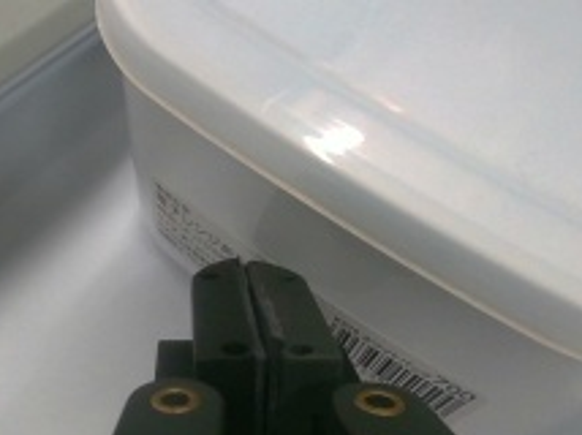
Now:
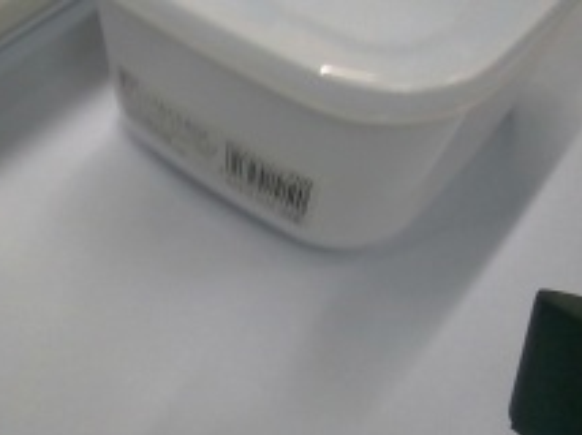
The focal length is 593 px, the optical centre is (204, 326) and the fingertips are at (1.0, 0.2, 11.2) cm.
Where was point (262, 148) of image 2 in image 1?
[398, 342]
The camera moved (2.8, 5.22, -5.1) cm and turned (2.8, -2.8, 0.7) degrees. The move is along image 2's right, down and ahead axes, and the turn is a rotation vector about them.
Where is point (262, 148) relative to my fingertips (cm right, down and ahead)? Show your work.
In image 1: (398, 342)
Lens distortion: small
With the camera's turn undone = (398, 342) rotated by (-2.8, 2.8, -0.7) degrees = (432, 369)
Shift in y = 369 − 148 = 221 px
Pixels from centre = 369 − 326 = 43 px
Depth = (focal length × move down − pixels from centre × move ahead) / shift = (593 × 5.22 − 43 × (-5.1)) / 221 = (3095.46 − (-219.3)) / 221 = 3314.76 / 221 = 15.0 cm
Right of the camera = (x − centre x) × depth / focal length = (262 − 204) × 15.0 / 593 = 1.5 cm
Down from the camera = (y − centre y) × depth / focal length = (148 − 326) × 15.0 / 593 = -4.5 cm
From the fingertips = (right, down, depth) − fingertips = (1.5, -4.5, 15.0) − (1.0, 0.2, 11.2) = (0.5, -4.7, 3.8) cm
Between the fingers? no
